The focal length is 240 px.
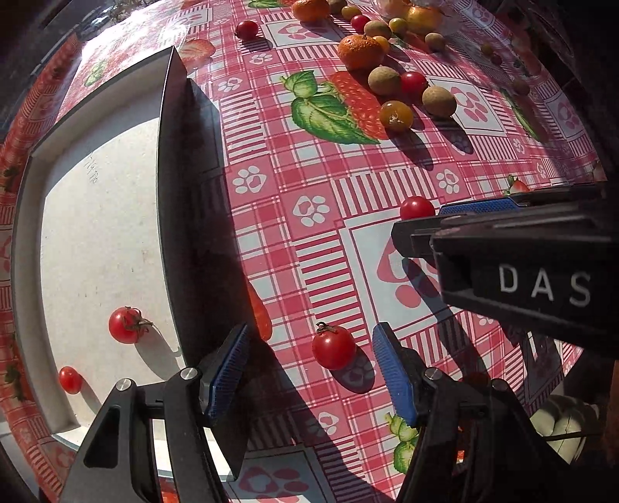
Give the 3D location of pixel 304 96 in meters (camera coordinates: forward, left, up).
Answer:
(0.138, 0.005, 0.117)

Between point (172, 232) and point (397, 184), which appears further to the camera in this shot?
point (397, 184)

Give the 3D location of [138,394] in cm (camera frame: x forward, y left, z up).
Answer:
(6.2, 6.5, -4.9)

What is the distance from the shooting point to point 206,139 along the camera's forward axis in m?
0.131

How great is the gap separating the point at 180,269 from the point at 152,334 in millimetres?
52

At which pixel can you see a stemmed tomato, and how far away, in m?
(333,347), 0.107 m

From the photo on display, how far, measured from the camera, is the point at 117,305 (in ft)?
0.371

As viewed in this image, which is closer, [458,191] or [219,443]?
[219,443]

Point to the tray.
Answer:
[96,231]

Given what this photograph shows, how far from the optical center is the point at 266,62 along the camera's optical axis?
14.1cm

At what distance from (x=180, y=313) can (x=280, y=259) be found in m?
0.059

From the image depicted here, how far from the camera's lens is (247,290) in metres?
0.123

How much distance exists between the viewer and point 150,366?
0.368 feet

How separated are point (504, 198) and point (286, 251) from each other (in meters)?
0.123

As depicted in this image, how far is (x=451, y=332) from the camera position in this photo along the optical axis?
12.7cm

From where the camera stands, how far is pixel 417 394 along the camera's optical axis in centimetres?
6.4

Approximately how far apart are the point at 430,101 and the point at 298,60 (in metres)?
0.109

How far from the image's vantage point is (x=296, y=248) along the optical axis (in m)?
0.127

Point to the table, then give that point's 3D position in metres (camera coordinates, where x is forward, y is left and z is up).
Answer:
(293,231), at (0.128, 0.010, 0.018)

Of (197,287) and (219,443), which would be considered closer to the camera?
(219,443)
